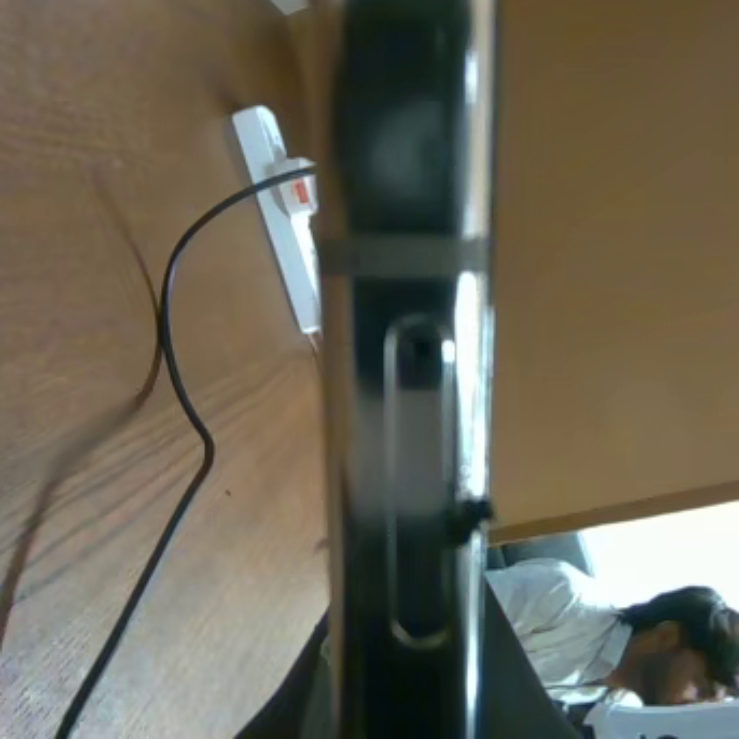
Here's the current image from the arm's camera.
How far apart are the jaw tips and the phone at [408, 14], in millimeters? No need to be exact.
Distance is 73 mm.
